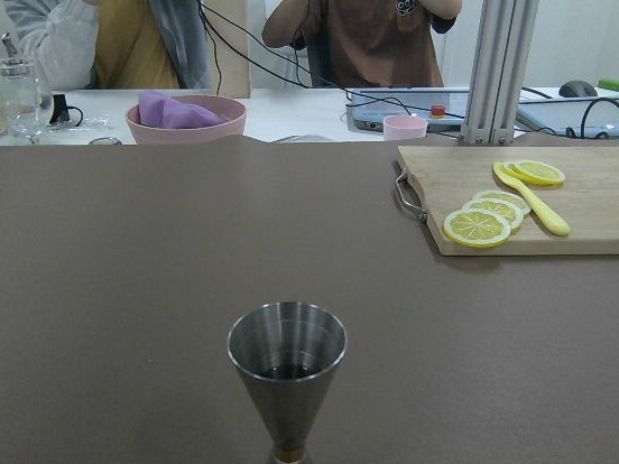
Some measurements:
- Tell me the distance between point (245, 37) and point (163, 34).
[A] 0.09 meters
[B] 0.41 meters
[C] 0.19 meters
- B
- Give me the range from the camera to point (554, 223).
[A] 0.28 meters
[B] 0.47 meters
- B
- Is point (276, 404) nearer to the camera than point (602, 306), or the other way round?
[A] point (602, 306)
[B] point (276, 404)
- B
